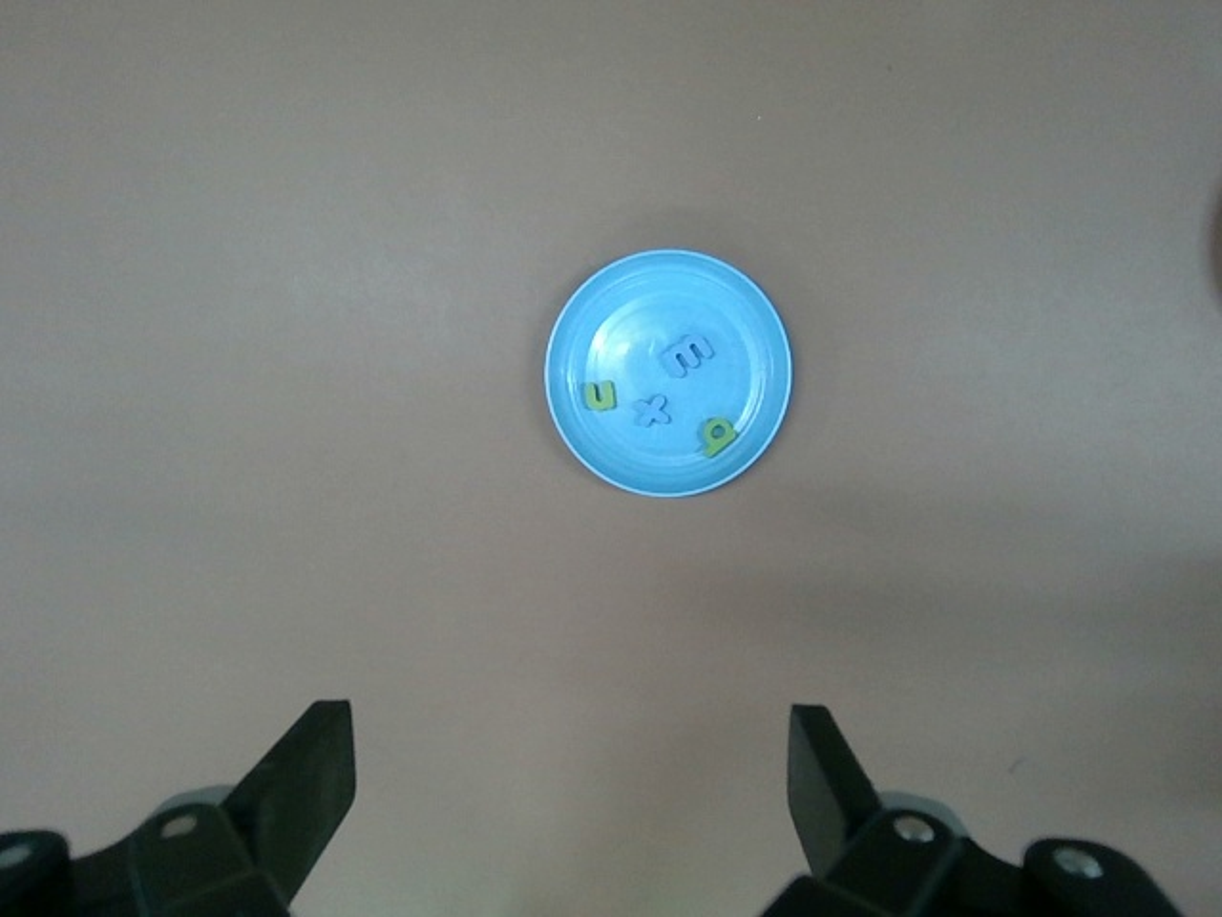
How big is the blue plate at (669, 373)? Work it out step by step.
Physical span: about 20.1 cm
Opposite edges: (545, 373), (791, 373)
Apparent span = 791 - 545 = 246 px
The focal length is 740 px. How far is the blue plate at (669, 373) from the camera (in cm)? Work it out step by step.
Distance = focal length * physical span / apparent span = 740 * 20.1 / 246 = 60.5 cm
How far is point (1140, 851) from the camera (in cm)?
65.6
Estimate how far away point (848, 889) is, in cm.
8.8
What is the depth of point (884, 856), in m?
0.099
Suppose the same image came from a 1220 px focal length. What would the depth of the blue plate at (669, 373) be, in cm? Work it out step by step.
Distance = focal length * physical span / apparent span = 1220 * 20.1 / 246 = 99.7 cm
